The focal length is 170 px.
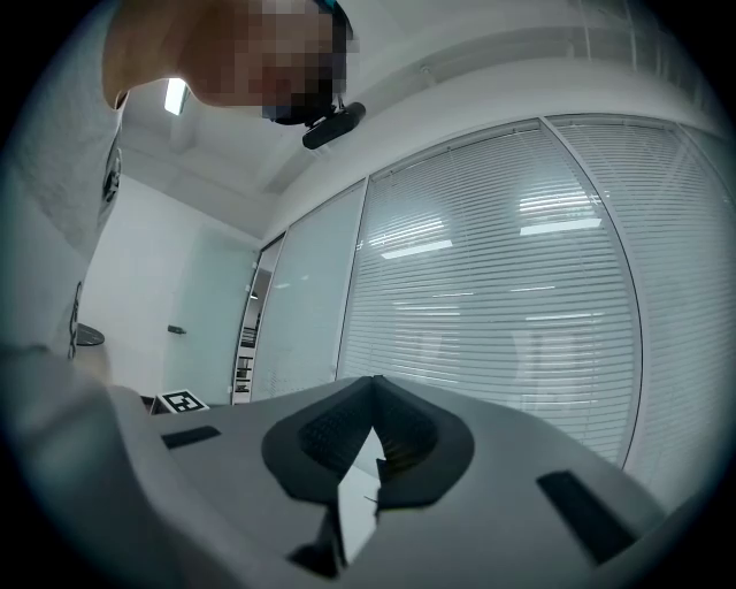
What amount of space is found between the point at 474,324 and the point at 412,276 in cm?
29.0

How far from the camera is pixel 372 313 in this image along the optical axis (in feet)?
2.396

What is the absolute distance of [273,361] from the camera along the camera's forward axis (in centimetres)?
113.1

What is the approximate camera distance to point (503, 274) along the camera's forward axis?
46.3 cm

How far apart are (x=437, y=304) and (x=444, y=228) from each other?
0.310m

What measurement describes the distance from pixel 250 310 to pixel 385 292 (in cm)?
209.9

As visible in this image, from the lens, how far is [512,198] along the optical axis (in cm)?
49.0

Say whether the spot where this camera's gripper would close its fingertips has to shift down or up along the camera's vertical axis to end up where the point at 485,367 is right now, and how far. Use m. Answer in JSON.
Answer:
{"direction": "down", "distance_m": 0.162}

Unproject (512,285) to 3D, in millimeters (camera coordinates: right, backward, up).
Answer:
(432, -438, 21)

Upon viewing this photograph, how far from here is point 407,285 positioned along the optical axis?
2.184ft

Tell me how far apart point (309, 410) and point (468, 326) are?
540 mm

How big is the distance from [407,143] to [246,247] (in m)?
2.270

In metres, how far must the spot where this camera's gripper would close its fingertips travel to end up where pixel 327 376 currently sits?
0.793

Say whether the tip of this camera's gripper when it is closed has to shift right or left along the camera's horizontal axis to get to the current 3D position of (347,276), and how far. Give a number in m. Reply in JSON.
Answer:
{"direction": "left", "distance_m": 0.102}

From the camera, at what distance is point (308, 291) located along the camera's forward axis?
3.539 feet

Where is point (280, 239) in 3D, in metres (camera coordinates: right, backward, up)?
(-1.049, -1.867, 0.623)

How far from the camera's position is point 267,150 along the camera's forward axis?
1.736 m

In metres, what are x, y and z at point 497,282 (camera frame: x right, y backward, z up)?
(0.399, -0.469, 0.032)

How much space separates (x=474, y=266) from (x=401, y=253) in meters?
0.302

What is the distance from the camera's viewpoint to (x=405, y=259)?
708 mm

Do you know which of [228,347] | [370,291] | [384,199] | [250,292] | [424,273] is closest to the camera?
[424,273]

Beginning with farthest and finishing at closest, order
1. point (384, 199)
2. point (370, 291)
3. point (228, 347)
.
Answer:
1. point (228, 347)
2. point (384, 199)
3. point (370, 291)

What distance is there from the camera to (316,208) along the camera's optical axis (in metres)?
1.374

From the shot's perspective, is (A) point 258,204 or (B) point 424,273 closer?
(B) point 424,273

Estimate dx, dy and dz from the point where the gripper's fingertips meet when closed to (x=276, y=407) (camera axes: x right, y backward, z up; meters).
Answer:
(-0.034, 0.043, 0.002)

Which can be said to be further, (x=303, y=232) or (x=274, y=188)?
(x=274, y=188)

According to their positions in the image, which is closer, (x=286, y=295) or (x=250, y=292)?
(x=286, y=295)
